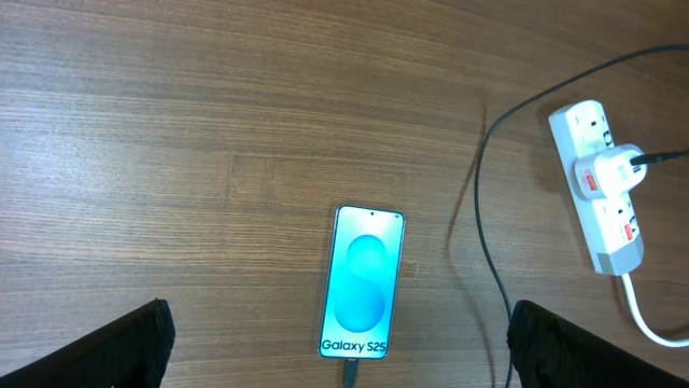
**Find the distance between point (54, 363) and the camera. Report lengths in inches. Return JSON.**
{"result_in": 2.4}

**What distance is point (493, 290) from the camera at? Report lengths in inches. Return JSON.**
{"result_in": 15.2}

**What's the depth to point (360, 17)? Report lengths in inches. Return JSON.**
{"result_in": 13.9}

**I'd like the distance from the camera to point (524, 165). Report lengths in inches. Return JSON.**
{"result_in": 15.8}

